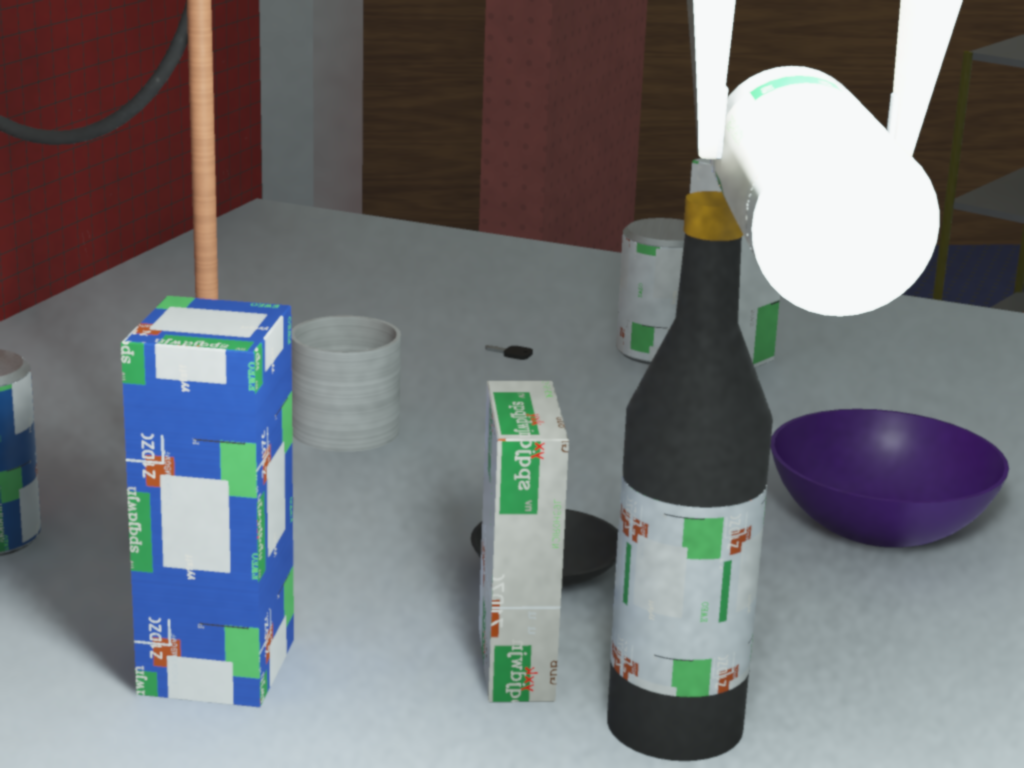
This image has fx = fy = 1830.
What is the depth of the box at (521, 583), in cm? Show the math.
Physical size: about 18.0 cm
Opposite edges: (518, 701), (528, 381)
Size in the image = sqrt((528 - 518)^2 + (701 - 381)^2) = 320 px
Distance from the camera = focal length * physical size / size in the image = 1830 * 18.0 / 320 = 102.9 cm
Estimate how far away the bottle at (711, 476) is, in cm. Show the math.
Physical size: about 7.4 cm
Opposite edges: (622, 470), (766, 481)
Size in the image = sqrt((766 - 622)^2 + (481 - 470)^2) = 144 px
Distance from the camera = focal length * physical size / size in the image = 1830 * 7.4 / 144 = 94.0 cm
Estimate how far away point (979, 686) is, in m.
1.06
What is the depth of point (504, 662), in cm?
101.9
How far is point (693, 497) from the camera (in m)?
0.92
